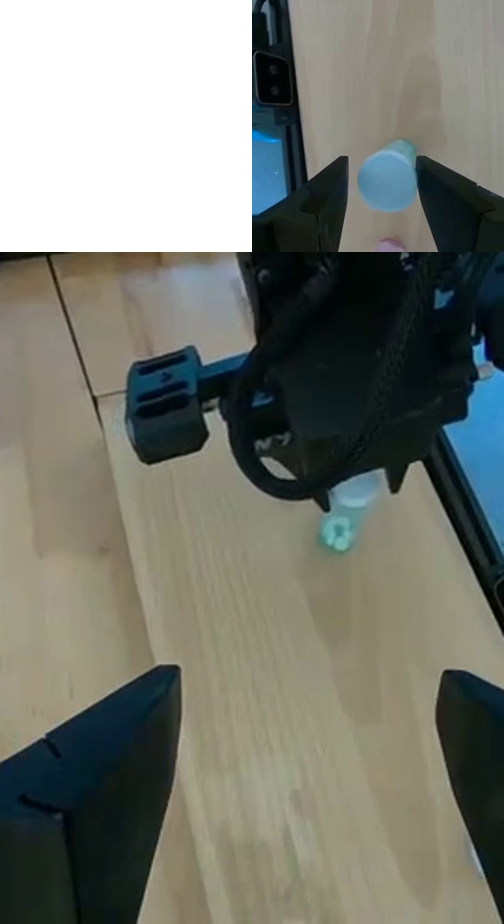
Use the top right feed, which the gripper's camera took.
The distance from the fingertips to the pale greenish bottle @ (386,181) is 22 mm.
